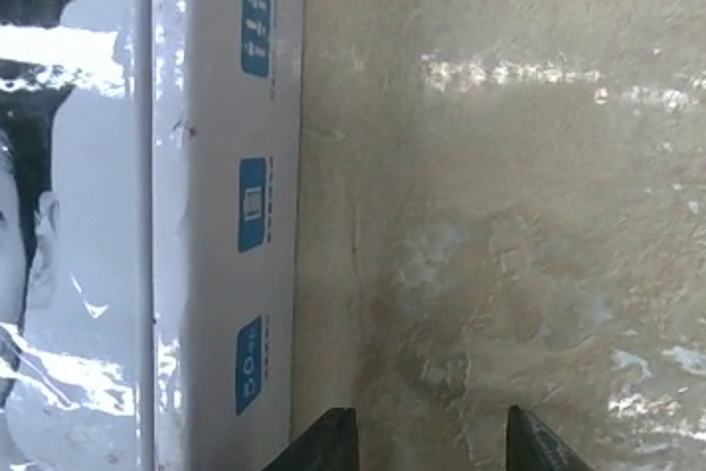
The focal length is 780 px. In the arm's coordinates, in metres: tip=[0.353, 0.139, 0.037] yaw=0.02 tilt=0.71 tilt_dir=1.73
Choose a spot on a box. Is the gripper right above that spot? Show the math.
Box: pixel (46, 82)
Going straight down, the gripper lands at: (444, 394)
Offset right in the picture ~ -0.048 m
Offset up in the picture ~ 0.059 m
Picture right, in the arm's axes = (cos(yaw), sin(yaw)) = (cos(0.02), sin(0.02)) = (1.000, 0.020)
Picture up, in the arm's axes = (-sin(yaw), cos(yaw)) = (-0.020, 1.000)
Move = offset right * picture right + offset up * picture up = -0.048 * (1.000, 0.020) + 0.059 * (-0.020, 1.000) = (-0.049, 0.058) m
New position = tip + move = (0.353, 0.139) + (-0.049, 0.058) = (0.304, 0.197) m
Length of the move = sqrt((-0.049)**2 + 0.058**2) = 0.076 m
Lined up (within 0.02 m)? 0.076 >= 0.02, so no
